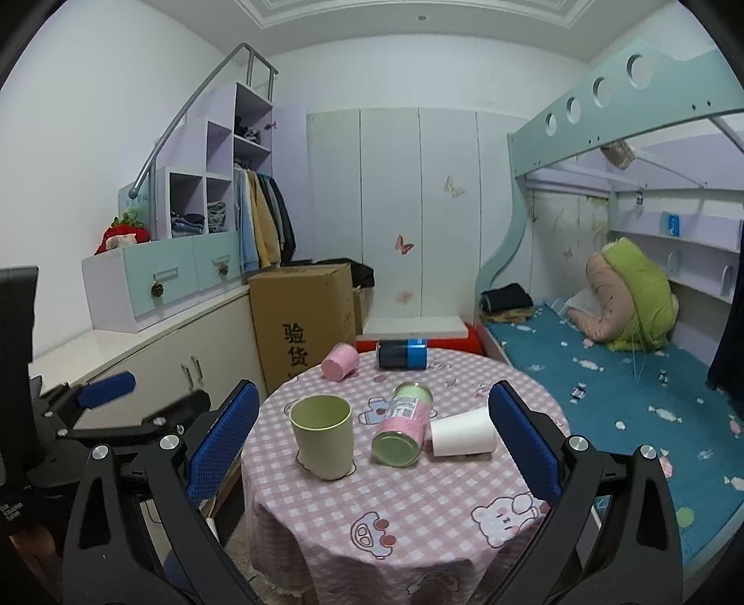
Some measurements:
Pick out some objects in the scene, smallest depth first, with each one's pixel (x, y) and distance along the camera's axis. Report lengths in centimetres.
1. white cup: [474, 432]; 34.5 cm
2. pink and green can: [397, 441]; 34.6 cm
3. green cup: [322, 427]; 37.2 cm
4. pink cup: [343, 358]; 61.1 cm
5. black and blue can: [411, 353]; 62.0 cm
6. brown cardboard box: [299, 313]; 129.3 cm
7. hanging clothes: [249, 257]; 138.4 cm
8. hanging clothes: [266, 238]; 146.6 cm
9. hanging clothes: [264, 184]; 154.3 cm
10. black folded clothing: [513, 296]; 164.0 cm
11. black bag: [362, 275]; 176.6 cm
12. hanging clothes: [288, 251]; 177.3 cm
13. brown cardboard box: [362, 297]; 177.6 cm

